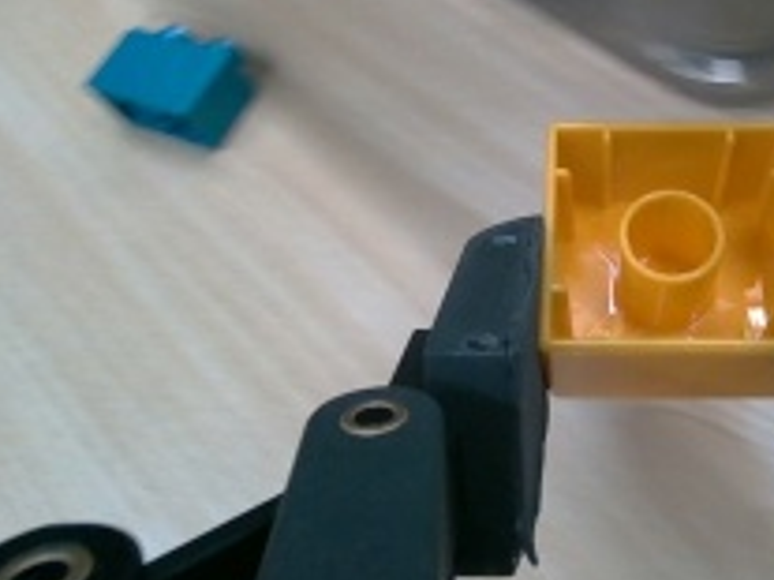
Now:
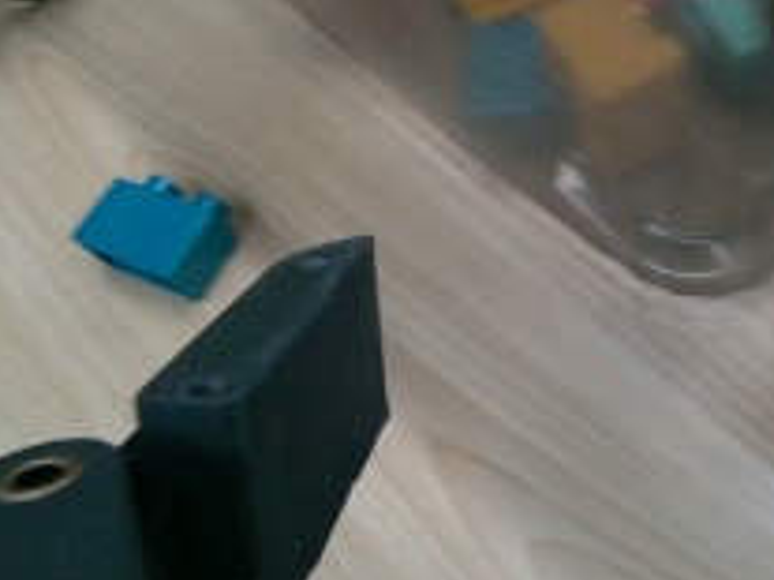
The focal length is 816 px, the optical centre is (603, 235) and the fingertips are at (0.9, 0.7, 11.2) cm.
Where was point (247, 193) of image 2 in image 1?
[265, 48]
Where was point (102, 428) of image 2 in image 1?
[117, 272]
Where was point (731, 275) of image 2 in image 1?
[773, 88]
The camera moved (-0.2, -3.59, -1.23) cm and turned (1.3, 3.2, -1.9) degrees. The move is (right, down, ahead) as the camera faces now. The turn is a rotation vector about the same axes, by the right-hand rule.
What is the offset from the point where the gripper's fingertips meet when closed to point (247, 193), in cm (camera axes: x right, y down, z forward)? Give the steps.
Match in image 1: (265, 48)
Lens distortion: small
Corrected for the turn = (265, 48) rotated by (-1.3, -3.2, 1.9) degrees = (218, 51)
Shift in y = 51 - 193 = -142 px
Pixels from centre = 51 - 235 = -184 px
Depth = (focal length * move down - pixels from centre * move ahead) / shift = (816 * (-3.59) - (-184) * (-1.23)) / (-142) = (-2929.44 - 226.32) / (-142) = -3155.76 / (-142) = 22.2 cm
Right of the camera = (x - centre x) * depth / focal length = (247 - 603) * 22.2 / 816 = -9.7 cm
Down from the camera = (y - centre y) * depth / focal length = (193 - 235) * 22.2 / 816 = -1.1 cm
Offset = (right, down, depth) - fingertips = (-9.7, -1.1, 22.2) - (0.9, 0.7, 11.2) = (-10.6, -1.8, 11.0) cm
Between the fingers? no
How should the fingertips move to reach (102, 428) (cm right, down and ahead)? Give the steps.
Match in image 1: (117, 272)
Lens distortion: small
Corrected for the turn = (117, 272) rotated by (-1.3, -3.2, 1.9) degrees = (51, 275)
Shift in y = 275 - 428 = -153 px
Pixels from centre = 275 - 235 = 40 px
Depth = (focal length * move down - pixels from centre * move ahead) / shift = (816 * (-3.59) - 40 * (-1.23)) / (-153) = (-2929.44 - (-49.2)) / (-153) = -2880.24 / (-153) = 18.8 cm
Right of the camera: about -11.7 cm
Down from the camera: about 4.5 cm
Offset = (right, down, depth) - fingertips = (-11.7, 4.5, 18.8) - (0.9, 0.7, 11.2) = (-12.6, 3.8, 7.6) cm
Between the fingers? no
